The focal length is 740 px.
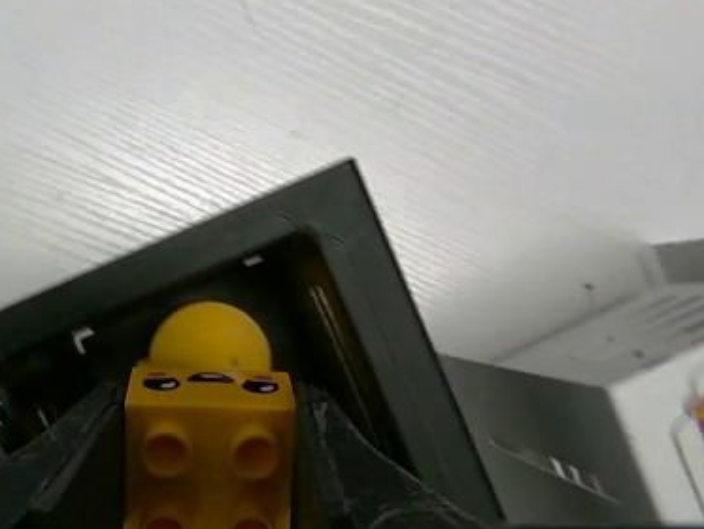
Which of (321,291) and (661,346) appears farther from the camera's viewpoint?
(661,346)

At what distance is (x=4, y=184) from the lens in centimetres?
27.2

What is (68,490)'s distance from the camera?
0.085 metres

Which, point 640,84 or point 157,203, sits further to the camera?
point 640,84

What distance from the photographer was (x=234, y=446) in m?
0.125

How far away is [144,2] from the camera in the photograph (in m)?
0.288

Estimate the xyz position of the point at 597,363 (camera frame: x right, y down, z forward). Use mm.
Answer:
(66, 27, 211)

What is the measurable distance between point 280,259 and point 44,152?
4.98 inches

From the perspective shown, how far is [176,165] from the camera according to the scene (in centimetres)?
28.7

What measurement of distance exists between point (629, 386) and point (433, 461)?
0.162 feet

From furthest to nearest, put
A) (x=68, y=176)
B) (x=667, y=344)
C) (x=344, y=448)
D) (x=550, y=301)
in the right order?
(x=550, y=301) > (x=68, y=176) > (x=667, y=344) > (x=344, y=448)

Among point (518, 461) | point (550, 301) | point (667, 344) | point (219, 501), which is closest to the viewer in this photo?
point (219, 501)

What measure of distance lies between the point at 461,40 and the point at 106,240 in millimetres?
164

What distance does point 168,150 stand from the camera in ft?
0.941

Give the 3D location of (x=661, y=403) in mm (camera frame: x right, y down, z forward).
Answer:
(71, 32, 181)

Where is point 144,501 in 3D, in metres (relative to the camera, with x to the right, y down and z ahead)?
(-0.037, 0.043, 0.127)

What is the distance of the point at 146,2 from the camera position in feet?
0.944

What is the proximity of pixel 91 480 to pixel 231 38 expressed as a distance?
23.0 centimetres

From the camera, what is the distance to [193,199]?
28.8cm

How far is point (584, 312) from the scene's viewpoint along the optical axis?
321 millimetres

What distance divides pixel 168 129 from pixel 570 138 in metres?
0.164

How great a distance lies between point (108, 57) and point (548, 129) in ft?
0.588

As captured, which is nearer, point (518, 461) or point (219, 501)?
point (219, 501)
